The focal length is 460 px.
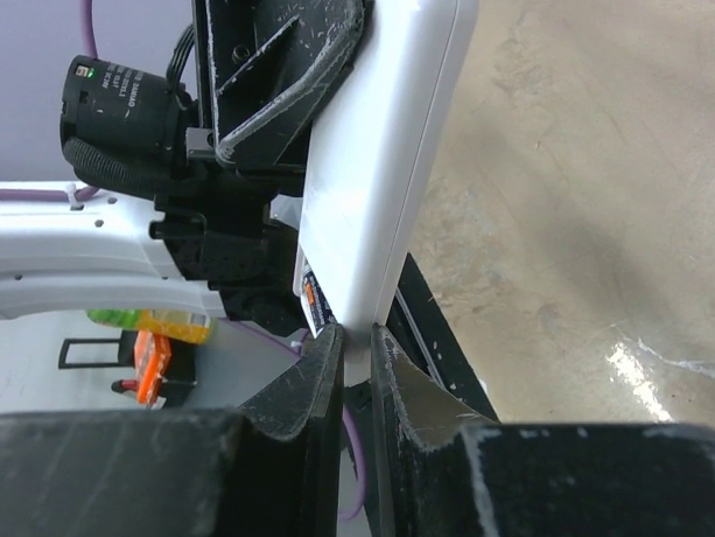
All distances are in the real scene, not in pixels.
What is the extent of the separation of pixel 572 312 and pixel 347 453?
0.792ft

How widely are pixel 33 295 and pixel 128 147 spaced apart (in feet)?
0.622

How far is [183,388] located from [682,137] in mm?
748

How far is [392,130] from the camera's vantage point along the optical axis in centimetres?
10.4

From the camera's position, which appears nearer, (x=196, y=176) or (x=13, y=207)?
(x=196, y=176)

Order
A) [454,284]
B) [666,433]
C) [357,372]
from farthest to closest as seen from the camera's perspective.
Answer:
[454,284] → [357,372] → [666,433]

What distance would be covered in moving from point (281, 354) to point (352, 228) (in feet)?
1.524

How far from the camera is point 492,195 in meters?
0.372

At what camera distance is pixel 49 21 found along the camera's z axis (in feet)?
1.845

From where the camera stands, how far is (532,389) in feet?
0.973

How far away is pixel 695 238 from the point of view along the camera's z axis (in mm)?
245

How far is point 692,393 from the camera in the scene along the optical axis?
0.742 ft

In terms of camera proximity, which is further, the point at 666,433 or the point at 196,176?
the point at 196,176

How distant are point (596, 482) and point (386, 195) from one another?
91 millimetres

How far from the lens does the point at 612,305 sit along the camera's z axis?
27.1 cm

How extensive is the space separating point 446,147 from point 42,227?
0.332 m

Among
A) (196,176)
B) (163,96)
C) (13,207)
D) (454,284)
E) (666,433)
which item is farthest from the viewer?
(454,284)

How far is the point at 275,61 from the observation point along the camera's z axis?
14.6cm

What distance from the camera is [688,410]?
0.225 metres

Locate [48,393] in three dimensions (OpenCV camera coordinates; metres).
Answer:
(-1.563, 0.634, 2.297)

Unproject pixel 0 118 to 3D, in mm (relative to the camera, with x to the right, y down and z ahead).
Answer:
(-475, -200, 614)

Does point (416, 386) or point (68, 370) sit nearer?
point (416, 386)

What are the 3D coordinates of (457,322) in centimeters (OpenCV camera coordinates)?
(8.0, 4.3, 36.5)
